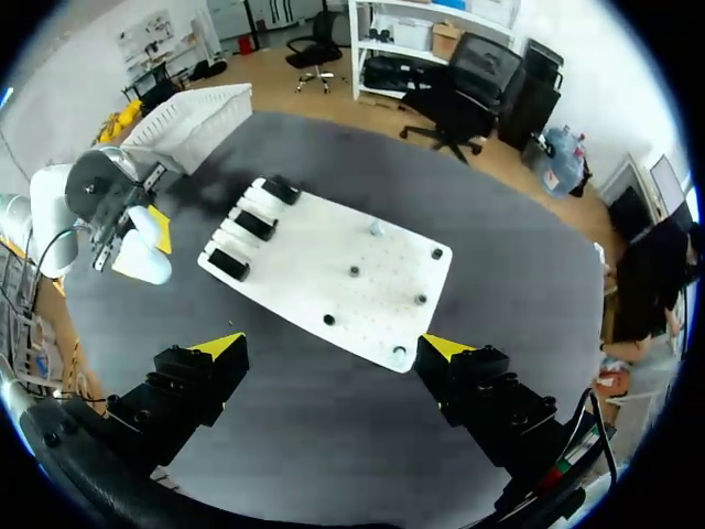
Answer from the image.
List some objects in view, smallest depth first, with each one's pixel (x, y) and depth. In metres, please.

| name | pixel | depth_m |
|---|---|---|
| white board | [368, 287] | 0.253 |
| white plastic basket | [187, 127] | 0.461 |
| black bag | [402, 74] | 1.357 |

